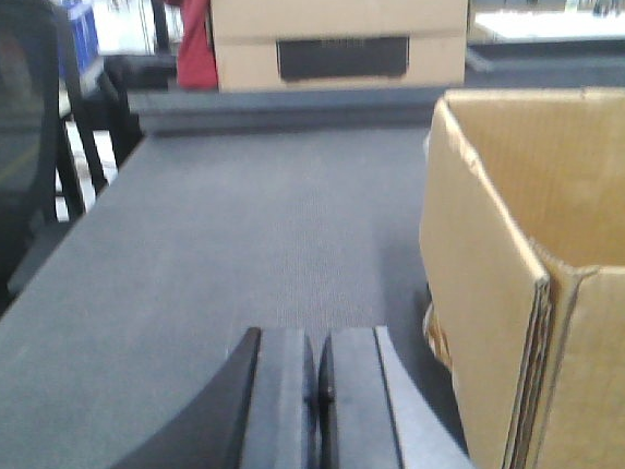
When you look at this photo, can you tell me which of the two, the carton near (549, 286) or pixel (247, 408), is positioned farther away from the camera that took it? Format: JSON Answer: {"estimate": "carton near (549, 286)"}
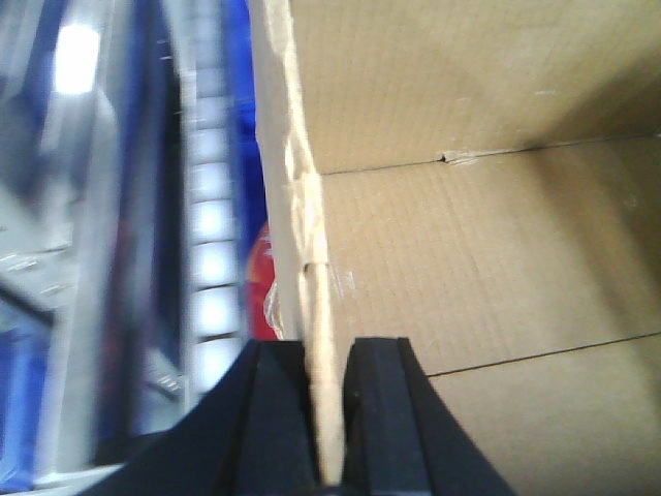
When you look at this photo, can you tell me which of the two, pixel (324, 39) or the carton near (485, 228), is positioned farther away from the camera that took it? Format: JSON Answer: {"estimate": "carton near (485, 228)"}
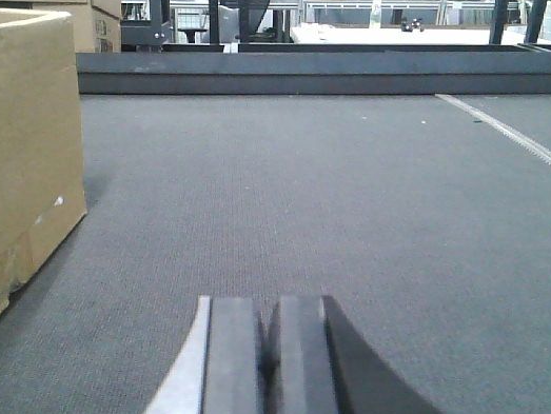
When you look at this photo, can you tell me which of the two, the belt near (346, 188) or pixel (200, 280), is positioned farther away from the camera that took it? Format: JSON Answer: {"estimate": "belt near (346, 188)"}
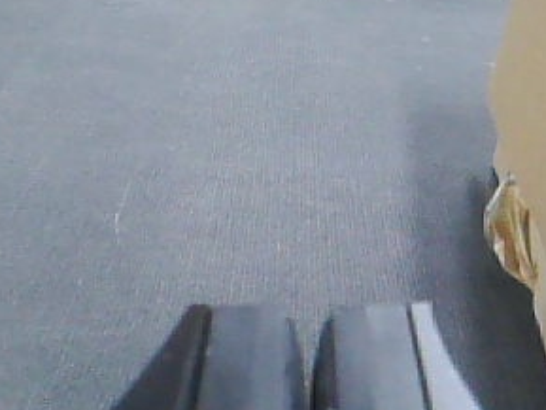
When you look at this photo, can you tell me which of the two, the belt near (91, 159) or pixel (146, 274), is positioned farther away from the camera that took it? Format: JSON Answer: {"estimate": "belt near (91, 159)"}
